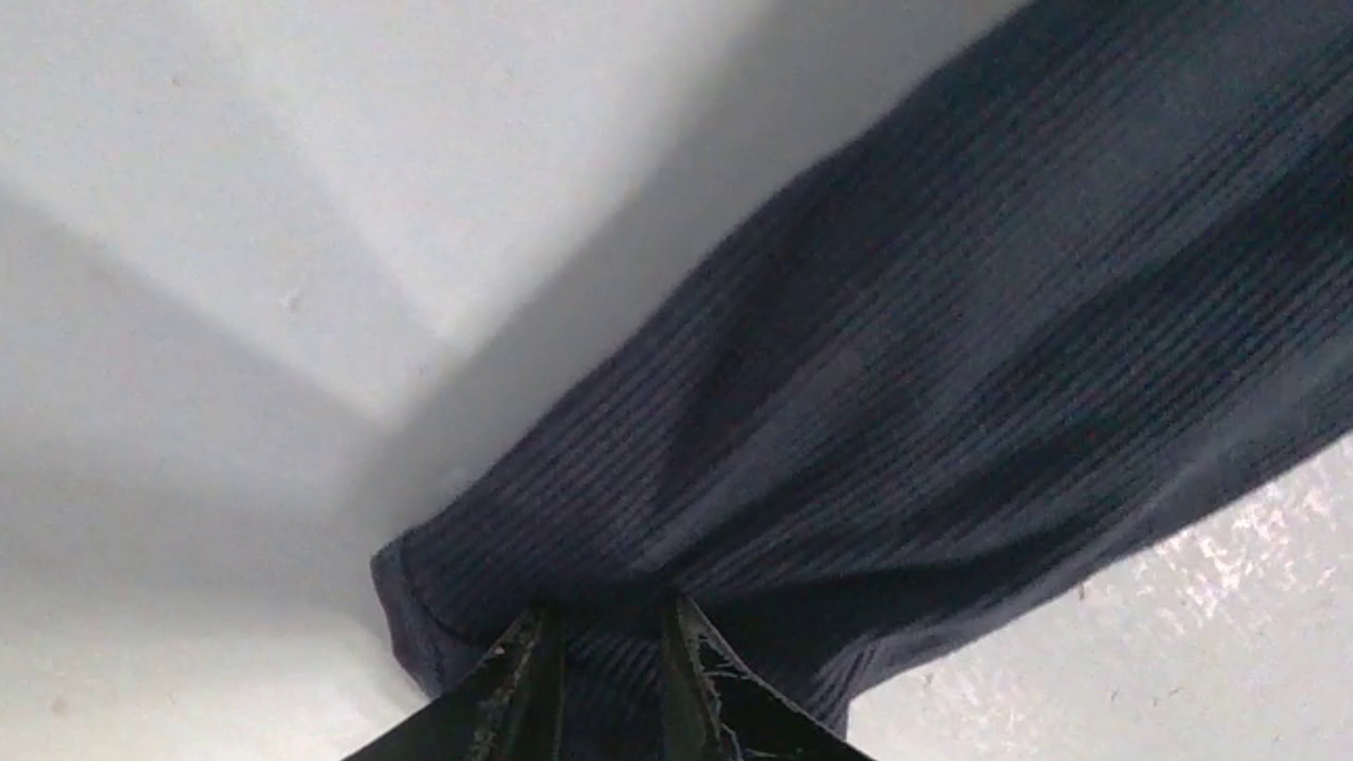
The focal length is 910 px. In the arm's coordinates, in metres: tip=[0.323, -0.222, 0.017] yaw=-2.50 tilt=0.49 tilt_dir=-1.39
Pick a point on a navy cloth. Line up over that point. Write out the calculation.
Navy cloth: at (1135, 261)
Where the gripper would land: (604, 621)
Offset right in the image ≈ 0.075 m
Offset up in the image ≈ 0.057 m
Image right, in the arm's axes = (cos(yaw), sin(yaw)) = (cos(-2.50), sin(-2.50)) = (-0.801, -0.598)
Image up, in the arm's axes = (-sin(yaw), cos(yaw)) = (0.598, -0.801)
Move = offset right × image right + offset up × image up = 0.075 × (-0.801, -0.598) + 0.057 × (0.598, -0.801) = (-0.026, -0.091) m
Goal = tip + move = (0.323, -0.222) + (-0.026, -0.091) = (0.297, -0.313) m
Distance to move = √((-0.026)² + (-0.091)²) = 0.095 m
Lined up to begin with (within 0.02 m)? 0.095 ≥ 0.02, so no
